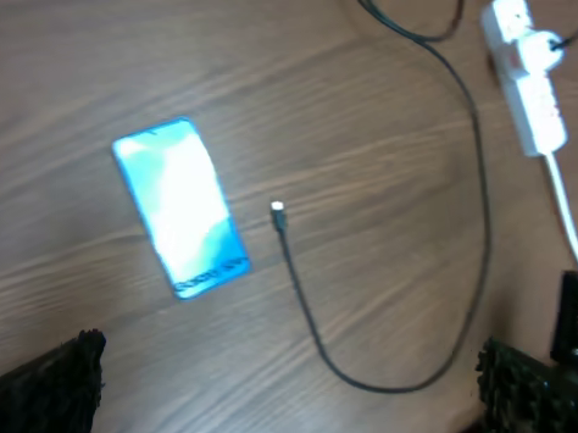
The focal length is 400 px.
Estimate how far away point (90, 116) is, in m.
0.35
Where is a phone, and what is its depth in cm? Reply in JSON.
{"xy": [162, 156], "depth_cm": 36.3}
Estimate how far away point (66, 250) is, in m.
0.34
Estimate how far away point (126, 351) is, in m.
0.35
